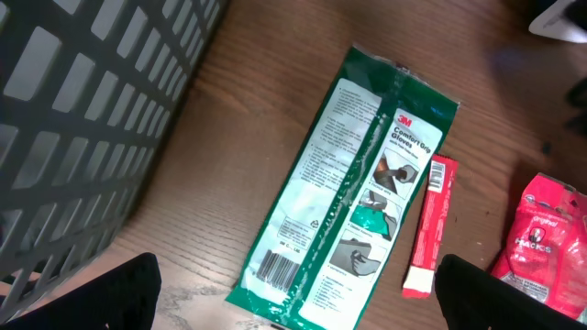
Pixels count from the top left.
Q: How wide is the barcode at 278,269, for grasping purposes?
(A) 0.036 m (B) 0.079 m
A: (A) 0.036 m
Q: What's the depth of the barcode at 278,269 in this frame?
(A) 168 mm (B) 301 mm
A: (B) 301 mm
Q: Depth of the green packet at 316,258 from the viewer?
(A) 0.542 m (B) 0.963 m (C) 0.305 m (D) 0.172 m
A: (C) 0.305 m
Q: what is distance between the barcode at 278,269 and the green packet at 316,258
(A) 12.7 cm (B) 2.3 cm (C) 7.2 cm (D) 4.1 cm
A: (D) 4.1 cm
